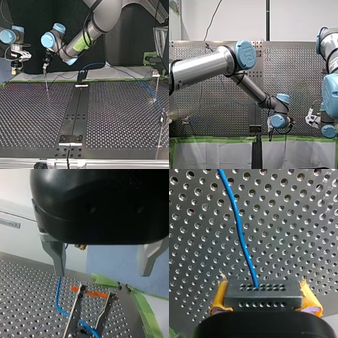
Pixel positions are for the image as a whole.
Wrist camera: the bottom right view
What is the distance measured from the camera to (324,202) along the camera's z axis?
0.27m

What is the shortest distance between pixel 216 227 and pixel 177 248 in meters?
0.07

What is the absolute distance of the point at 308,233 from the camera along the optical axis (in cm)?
30.2

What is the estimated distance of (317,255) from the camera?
322 millimetres

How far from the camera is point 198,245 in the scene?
0.30m

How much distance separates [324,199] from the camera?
0.888 feet

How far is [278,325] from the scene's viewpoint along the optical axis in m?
0.08

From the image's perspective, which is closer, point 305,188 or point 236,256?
point 305,188

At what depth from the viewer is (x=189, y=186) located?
251 mm

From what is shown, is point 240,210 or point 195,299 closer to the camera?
point 240,210

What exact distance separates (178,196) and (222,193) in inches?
2.06

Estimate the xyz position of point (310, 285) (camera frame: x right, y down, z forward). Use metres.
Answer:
(0.097, 0.055, 0.358)

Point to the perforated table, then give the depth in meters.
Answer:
[336, 239], 0.307 meters

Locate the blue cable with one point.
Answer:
[240,235]

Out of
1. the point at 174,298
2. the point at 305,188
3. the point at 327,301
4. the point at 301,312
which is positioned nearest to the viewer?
the point at 301,312

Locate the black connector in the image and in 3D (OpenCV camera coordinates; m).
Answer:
(263, 295), at (0.005, 0.022, 0.110)

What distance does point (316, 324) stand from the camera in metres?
0.08

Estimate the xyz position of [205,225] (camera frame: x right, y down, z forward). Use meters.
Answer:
(-0.063, -0.036, 0.281)

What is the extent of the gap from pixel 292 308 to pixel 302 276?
0.790 feet

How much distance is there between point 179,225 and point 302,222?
16.3 cm
